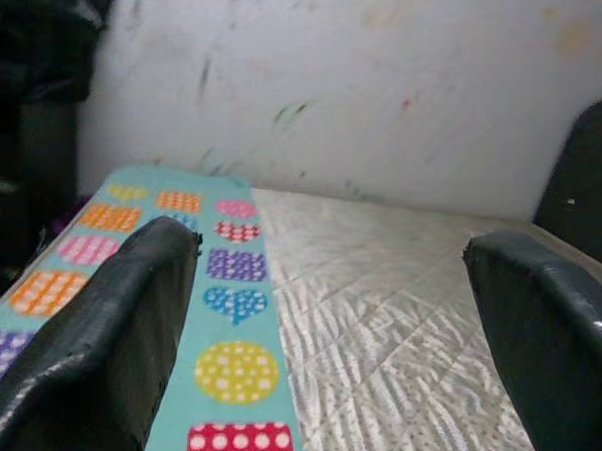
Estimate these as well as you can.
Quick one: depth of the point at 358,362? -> Looks like 71 cm.
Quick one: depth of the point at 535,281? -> Looks like 8 cm.
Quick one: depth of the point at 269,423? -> Looks like 56 cm.
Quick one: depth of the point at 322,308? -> Looks like 84 cm.
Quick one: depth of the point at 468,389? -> Looks like 70 cm.
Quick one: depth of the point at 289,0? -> Looks like 130 cm.
